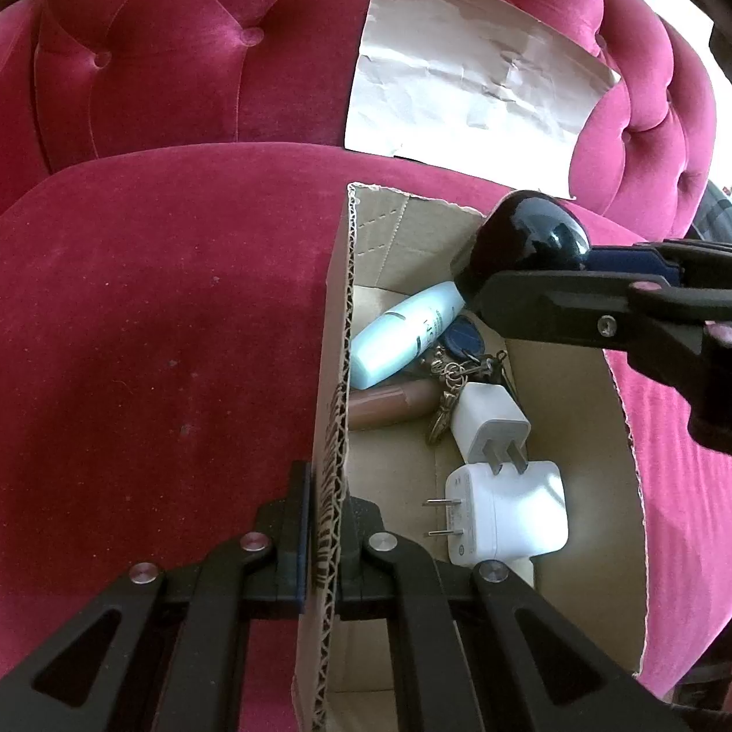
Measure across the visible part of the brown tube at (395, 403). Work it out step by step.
Actual size ≈ 1.7 cm
Endpoints: (391, 385), (399, 422)
Size in pixels = √((399 − 391)² + (422 − 385)²) = 38 px
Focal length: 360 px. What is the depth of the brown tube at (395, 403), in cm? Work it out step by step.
Depth = focal length × actual size / size in pixels = 360 × 1.7 / 38 = 16.1 cm
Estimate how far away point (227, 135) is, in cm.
32.7
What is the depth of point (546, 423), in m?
0.149
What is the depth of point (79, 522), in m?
0.124
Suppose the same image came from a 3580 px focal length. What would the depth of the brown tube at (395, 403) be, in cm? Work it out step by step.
Depth = focal length × actual size / size in pixels = 3580 × 1.7 / 38 = 160.2 cm
